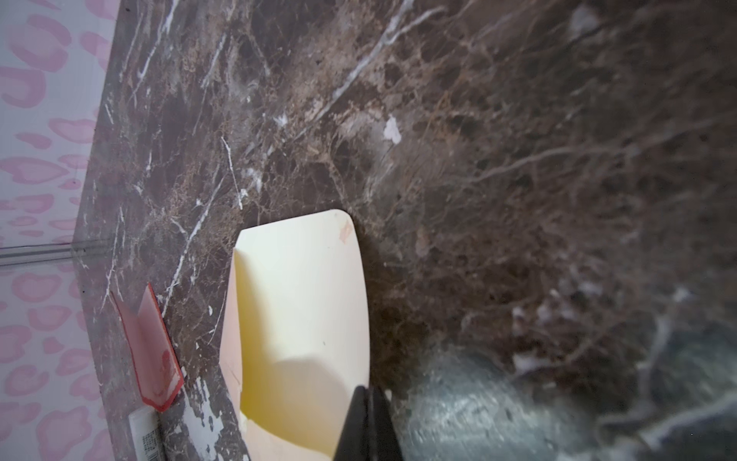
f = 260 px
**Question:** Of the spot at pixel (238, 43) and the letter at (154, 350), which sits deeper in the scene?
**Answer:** The letter at (154, 350)

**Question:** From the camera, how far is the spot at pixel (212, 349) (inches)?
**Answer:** Roughly 9.2 in

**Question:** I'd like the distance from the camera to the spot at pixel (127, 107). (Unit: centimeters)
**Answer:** Roughly 30.8 cm

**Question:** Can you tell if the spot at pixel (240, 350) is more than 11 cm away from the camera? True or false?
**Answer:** True

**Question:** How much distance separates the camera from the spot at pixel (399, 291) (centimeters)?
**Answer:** Roughly 12.0 cm

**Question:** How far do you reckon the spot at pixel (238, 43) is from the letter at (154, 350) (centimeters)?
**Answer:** Roughly 35.1 cm

